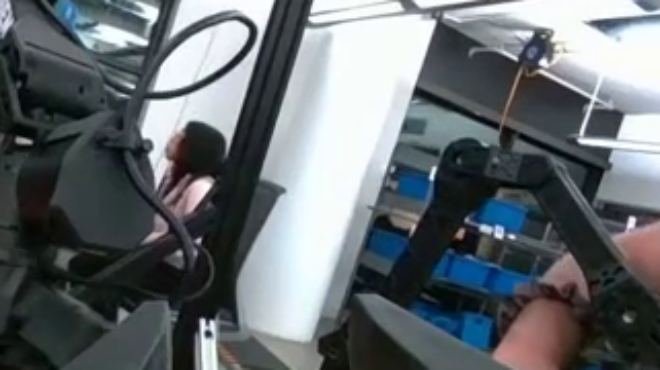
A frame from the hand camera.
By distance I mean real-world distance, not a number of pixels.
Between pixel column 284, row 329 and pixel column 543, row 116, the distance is 3.0 metres.
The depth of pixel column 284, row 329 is 5.2 metres.
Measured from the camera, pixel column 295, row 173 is 5.2 metres away.
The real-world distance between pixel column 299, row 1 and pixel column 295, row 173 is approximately 4.4 metres.
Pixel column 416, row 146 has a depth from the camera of 6.1 metres.
